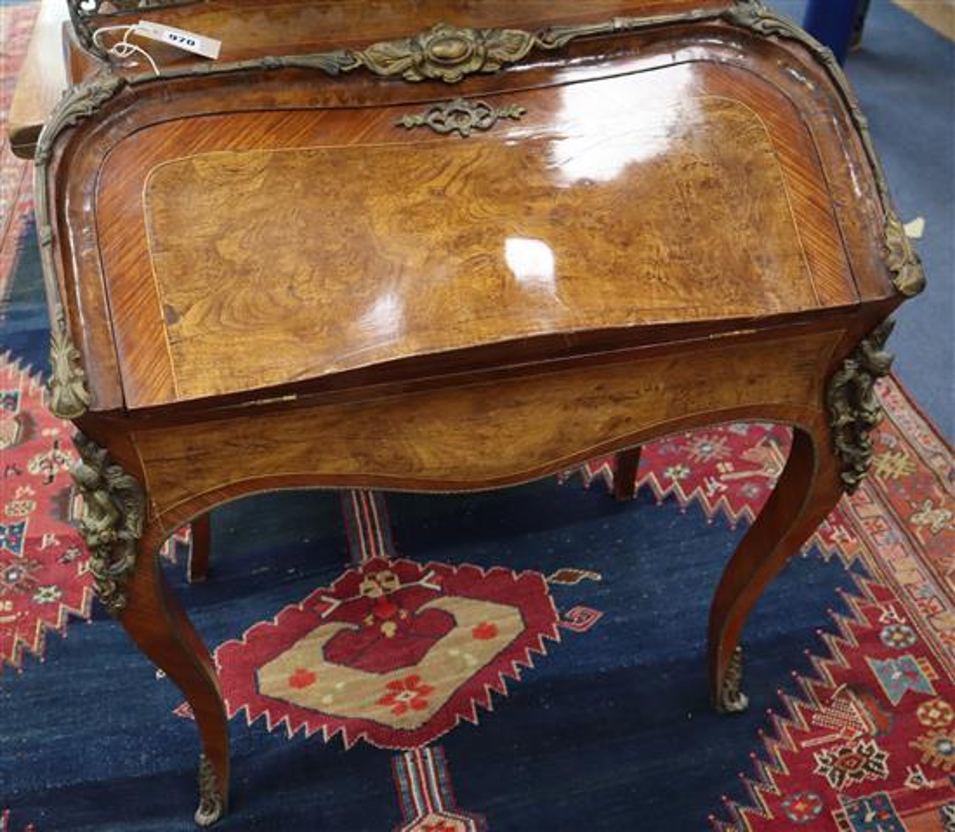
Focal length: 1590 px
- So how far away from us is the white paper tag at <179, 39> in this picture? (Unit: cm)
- 169.6 cm
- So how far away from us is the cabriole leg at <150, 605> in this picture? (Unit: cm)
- 173.4 cm
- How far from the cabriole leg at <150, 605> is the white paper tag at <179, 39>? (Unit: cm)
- 61.1 cm
